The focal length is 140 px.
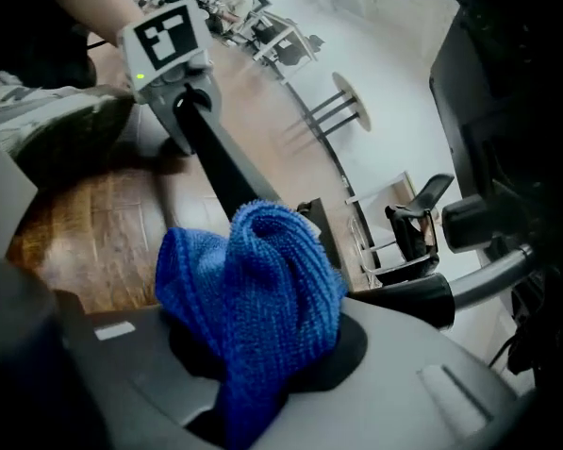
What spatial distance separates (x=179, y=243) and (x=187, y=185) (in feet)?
0.639

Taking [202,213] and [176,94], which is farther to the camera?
[202,213]

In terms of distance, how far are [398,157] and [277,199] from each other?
9.055 feet

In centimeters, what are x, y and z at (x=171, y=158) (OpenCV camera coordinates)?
(-19.1, -11.5, 19.1)

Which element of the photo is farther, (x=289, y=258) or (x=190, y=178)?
(x=190, y=178)

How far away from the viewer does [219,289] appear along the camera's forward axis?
0.198 ft

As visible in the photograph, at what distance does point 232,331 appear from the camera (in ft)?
0.177

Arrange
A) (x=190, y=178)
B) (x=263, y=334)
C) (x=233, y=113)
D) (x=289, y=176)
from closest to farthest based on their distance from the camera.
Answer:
(x=263, y=334)
(x=190, y=178)
(x=233, y=113)
(x=289, y=176)

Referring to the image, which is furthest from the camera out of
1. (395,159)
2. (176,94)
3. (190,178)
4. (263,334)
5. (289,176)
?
(395,159)

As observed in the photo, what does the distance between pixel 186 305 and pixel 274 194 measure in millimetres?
116

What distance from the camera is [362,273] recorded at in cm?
118.1

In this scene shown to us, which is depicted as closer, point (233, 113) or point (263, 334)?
point (263, 334)

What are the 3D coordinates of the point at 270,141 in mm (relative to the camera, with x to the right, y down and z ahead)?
(-44, -355, 544)

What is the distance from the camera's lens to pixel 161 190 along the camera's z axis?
0.168 m

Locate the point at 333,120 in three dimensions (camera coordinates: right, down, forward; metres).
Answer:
(0.900, -1.725, 1.977)

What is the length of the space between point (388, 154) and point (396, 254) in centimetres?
160.1

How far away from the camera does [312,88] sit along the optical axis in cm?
189.9

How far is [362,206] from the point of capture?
2244mm

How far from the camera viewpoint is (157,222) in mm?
155

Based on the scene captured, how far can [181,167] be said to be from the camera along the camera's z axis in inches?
8.05

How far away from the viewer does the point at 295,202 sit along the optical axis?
51.4 cm

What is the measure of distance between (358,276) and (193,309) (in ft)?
4.024

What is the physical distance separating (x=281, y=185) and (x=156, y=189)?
0.370 metres
